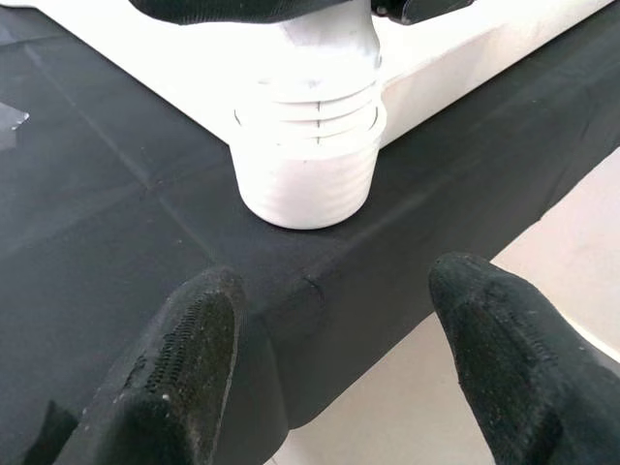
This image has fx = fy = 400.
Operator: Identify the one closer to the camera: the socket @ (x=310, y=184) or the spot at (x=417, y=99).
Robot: The socket @ (x=310, y=184) is in front.
